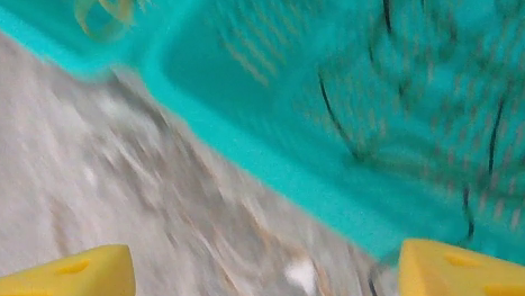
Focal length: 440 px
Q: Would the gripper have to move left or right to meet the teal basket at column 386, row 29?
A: right
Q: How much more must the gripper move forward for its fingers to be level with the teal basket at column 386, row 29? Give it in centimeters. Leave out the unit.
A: 23.7
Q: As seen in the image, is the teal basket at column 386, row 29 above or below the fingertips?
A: above
